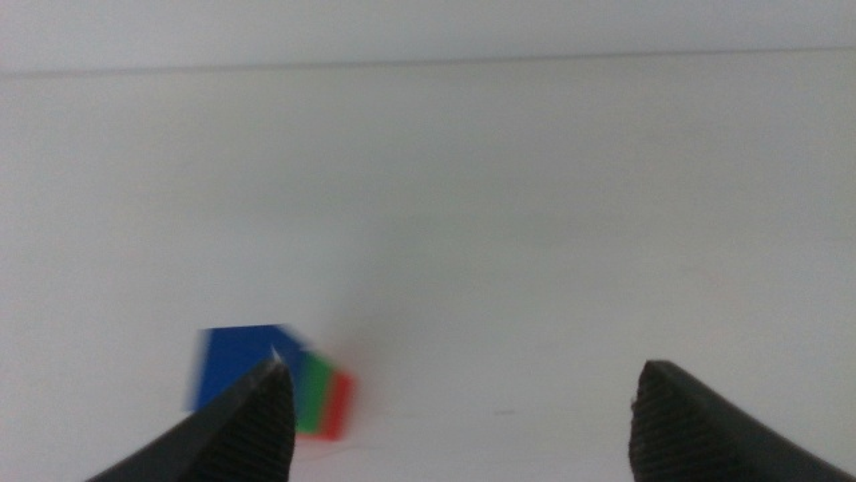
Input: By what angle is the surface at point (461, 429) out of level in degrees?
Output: around 0 deg
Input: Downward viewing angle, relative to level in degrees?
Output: around 64 deg
